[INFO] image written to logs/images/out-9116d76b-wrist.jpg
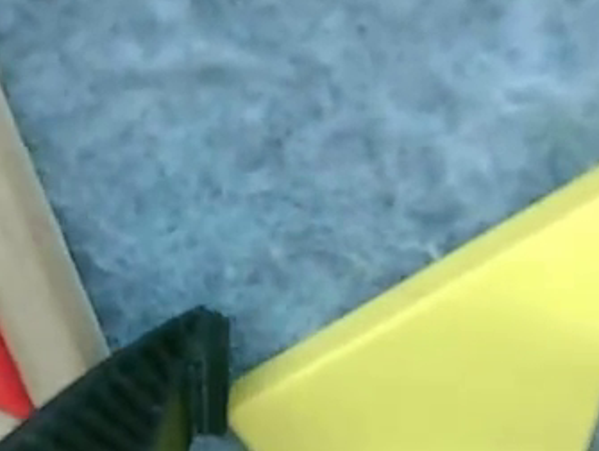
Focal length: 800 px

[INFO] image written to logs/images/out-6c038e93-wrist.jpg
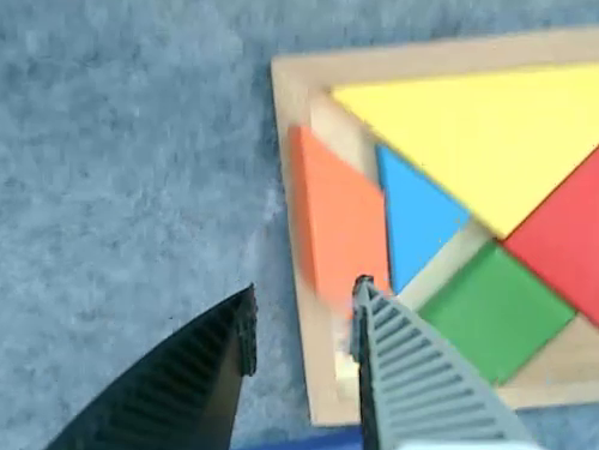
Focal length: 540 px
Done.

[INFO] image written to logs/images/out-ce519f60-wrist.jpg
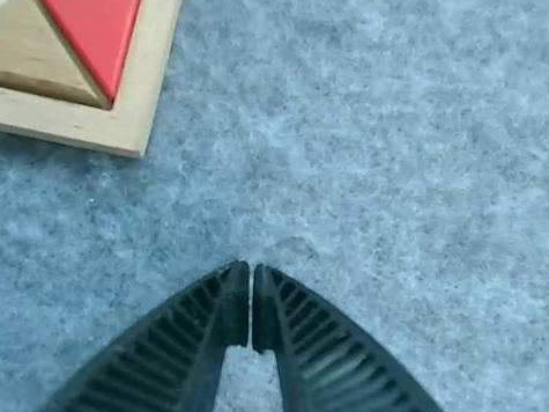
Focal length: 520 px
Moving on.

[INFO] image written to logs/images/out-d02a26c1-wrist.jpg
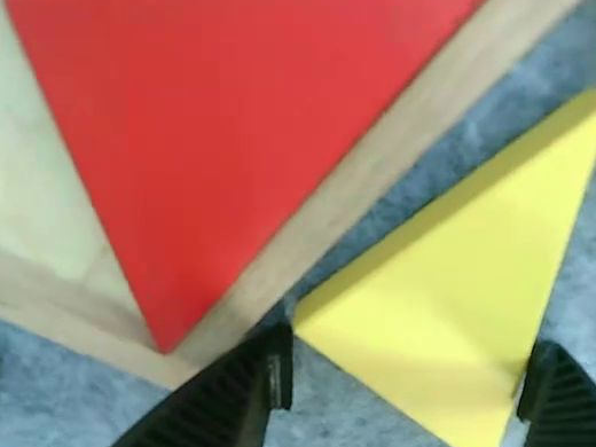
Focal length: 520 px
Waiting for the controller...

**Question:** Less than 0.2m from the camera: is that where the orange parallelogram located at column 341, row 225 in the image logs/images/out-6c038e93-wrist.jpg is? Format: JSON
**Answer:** {"result": true}

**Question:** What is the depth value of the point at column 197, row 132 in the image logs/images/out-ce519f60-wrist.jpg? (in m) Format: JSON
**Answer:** {"result_m": 0.145}

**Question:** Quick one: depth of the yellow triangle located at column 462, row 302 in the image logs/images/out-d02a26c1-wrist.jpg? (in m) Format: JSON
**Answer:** {"result_m": 0.097}

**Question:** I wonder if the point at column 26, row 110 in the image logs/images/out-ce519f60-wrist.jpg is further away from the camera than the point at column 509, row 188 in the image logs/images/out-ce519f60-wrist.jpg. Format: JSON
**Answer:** {"result": false}

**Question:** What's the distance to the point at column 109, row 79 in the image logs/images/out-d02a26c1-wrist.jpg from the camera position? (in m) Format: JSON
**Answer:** {"result_m": 0.081}

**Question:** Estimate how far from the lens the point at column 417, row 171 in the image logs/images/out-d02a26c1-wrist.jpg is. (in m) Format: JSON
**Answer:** {"result_m": 0.091}

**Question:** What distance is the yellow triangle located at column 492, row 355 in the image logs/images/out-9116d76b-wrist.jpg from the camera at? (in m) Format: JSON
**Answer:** {"result_m": 0.107}

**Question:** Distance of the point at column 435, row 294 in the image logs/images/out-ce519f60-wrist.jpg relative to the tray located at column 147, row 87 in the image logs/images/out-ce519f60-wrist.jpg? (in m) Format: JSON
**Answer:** {"result_m": 0.097}

